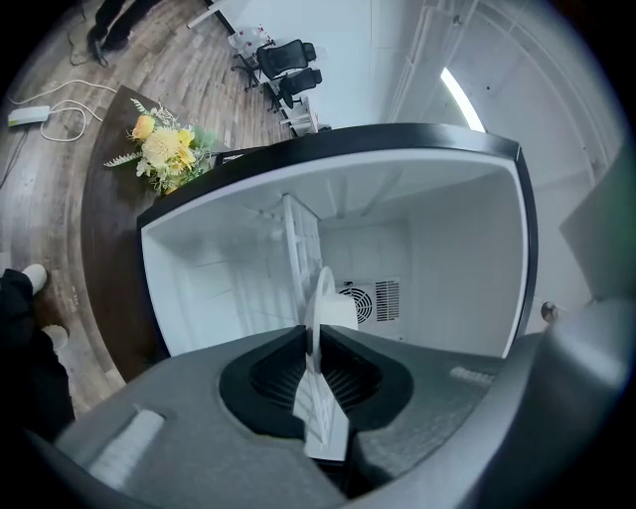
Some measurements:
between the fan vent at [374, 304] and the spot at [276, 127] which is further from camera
The spot at [276, 127]
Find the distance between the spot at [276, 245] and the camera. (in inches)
Approximately 12.7 inches
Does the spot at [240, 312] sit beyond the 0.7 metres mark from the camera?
No
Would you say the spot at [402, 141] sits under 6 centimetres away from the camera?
No
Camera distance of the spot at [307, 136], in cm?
Approximately 8.6 centimetres
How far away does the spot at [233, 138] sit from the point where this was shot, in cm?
Approximately 136.6 centimetres
